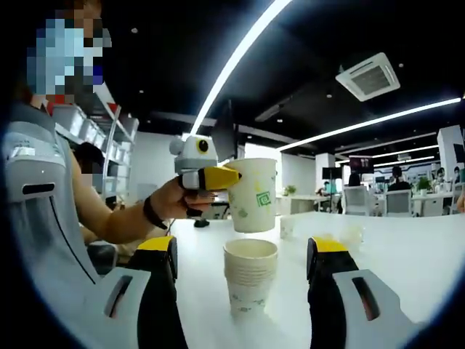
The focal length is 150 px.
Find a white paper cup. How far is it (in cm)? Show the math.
Position in the image: (252, 195)
Endpoints: (250, 158), (250, 232)
Size in pixels = 232 - 158 = 74 px
Physical size ≈ 8.6 cm
Depth = focal length · physical size / size in pixels = 150 · 8.6 / 74 = 17.4 cm
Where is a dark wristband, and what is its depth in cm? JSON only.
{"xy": [150, 214], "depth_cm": 29.1}
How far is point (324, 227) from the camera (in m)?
0.674
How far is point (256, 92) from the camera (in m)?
2.871
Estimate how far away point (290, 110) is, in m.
3.412
